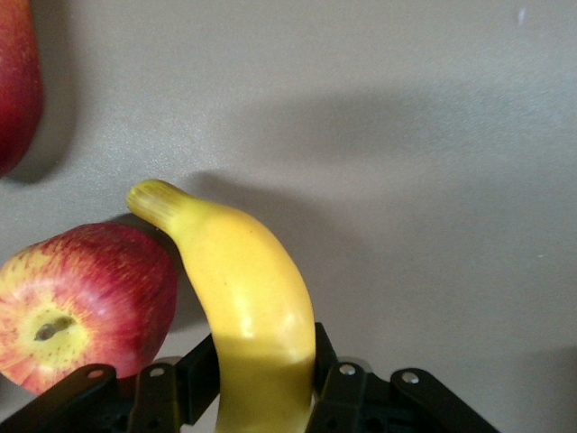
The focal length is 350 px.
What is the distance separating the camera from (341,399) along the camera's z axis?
94 millimetres

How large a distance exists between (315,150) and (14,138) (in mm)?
134

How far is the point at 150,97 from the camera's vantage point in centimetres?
17.1

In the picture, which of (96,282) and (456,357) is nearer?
(96,282)

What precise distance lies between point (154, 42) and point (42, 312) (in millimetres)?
128

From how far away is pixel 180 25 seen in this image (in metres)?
0.17

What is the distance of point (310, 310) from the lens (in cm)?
13.1

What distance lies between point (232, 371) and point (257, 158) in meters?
0.10

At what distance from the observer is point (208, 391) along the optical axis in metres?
0.12

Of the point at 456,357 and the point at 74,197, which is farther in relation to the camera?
the point at 456,357

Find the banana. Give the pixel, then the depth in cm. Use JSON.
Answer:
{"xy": [248, 317], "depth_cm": 11.7}

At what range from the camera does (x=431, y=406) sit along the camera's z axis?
9.6 cm

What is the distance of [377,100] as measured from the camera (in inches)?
6.82

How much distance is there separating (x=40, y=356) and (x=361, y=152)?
0.16 m

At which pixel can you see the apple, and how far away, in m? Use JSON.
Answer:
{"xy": [76, 306], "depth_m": 0.127}

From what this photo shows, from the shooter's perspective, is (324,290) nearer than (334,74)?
No

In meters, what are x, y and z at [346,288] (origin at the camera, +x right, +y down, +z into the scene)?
(0.030, 0.037, 0.192)

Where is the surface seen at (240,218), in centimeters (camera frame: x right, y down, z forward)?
(-1.9, -0.1, 13.2)

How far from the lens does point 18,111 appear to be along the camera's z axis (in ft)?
0.47
